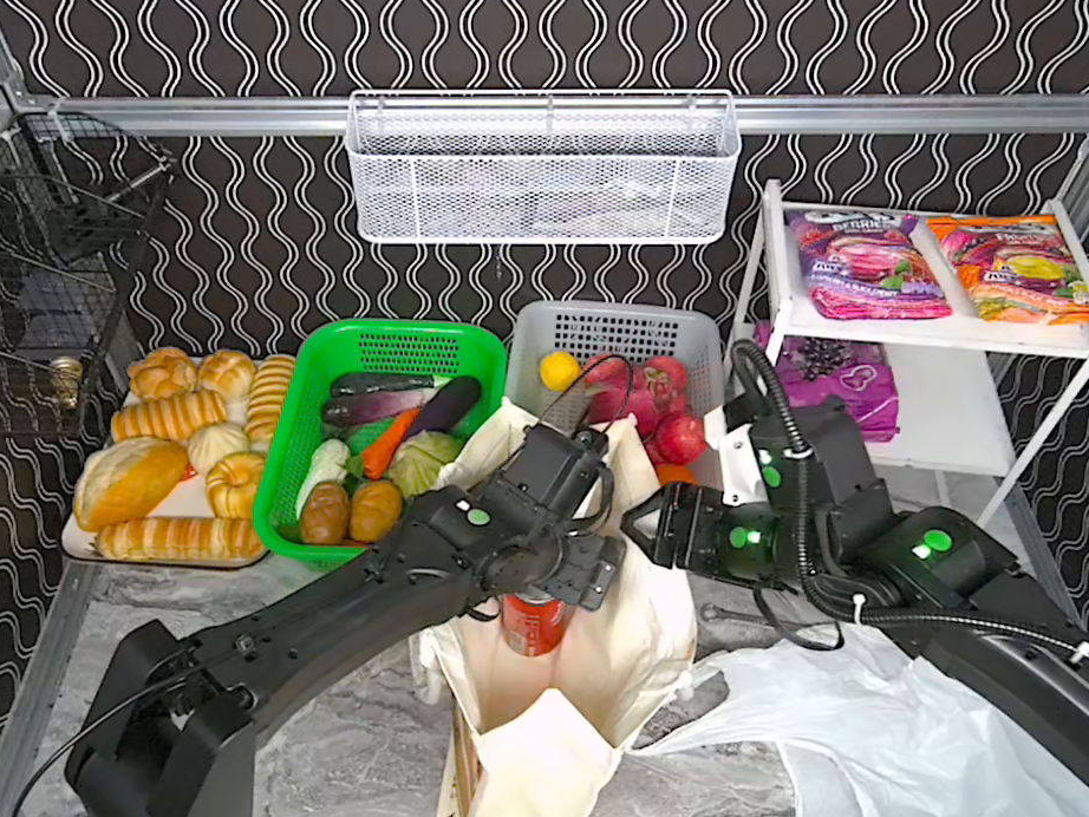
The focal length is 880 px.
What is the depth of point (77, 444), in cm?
112.3
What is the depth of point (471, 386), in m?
1.174
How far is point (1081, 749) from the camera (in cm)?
46.5
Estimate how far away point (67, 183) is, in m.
1.017
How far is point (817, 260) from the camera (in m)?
0.824
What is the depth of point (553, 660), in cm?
93.9
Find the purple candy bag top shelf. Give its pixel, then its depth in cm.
(861, 267), 81.0 cm
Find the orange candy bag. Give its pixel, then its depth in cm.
(1017, 270), 81.3 cm
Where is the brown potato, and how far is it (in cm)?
(326, 507), 98.3 cm
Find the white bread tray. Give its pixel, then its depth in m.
(189, 501), 1.103 m
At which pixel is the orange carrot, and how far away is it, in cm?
(384, 449), 108.7 cm
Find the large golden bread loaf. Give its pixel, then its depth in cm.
(119, 482), 103.9 cm
